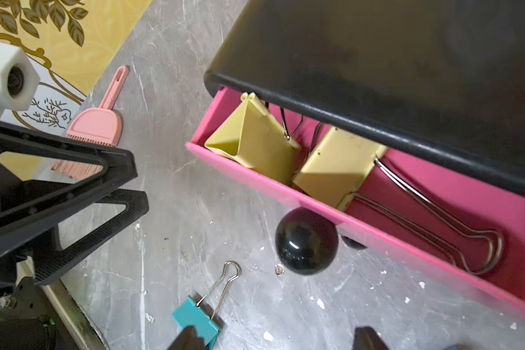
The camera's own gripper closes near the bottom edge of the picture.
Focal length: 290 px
How far is the pale yellow folding binder clip at x=250, y=140 from my fingertips in cm? Tell me briefly.
roughly 8.3 cm
what is distance of the blue clip at x=190, y=315 to the camera
[cm] Tell me briefly.
Maybe 30.3 cm.
From the wrist camera, does the blue clip at x=190, y=315 show up left or right of the gripper? Tell me briefly.
Easy: left.
